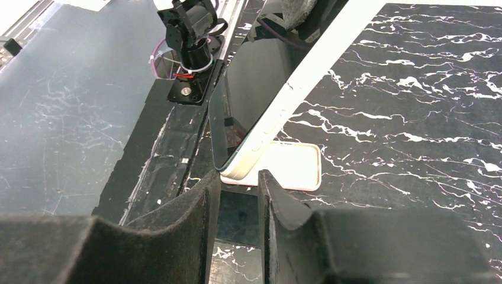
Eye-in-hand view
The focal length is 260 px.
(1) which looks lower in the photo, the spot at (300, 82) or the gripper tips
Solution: the gripper tips
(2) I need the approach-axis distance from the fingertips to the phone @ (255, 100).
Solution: around 1.3cm
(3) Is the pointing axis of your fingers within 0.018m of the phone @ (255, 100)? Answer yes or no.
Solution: no
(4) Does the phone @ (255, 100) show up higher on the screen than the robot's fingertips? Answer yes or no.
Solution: yes
